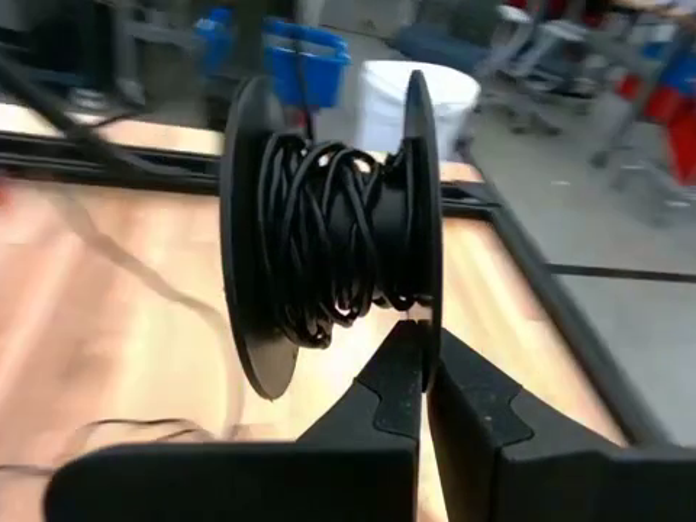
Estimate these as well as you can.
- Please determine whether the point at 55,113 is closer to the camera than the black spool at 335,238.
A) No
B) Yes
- A
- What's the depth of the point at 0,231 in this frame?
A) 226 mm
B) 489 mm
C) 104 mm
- B
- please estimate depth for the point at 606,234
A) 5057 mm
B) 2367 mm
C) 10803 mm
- B
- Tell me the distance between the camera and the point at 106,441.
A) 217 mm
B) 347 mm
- B
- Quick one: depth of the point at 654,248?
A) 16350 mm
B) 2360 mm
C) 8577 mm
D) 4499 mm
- B
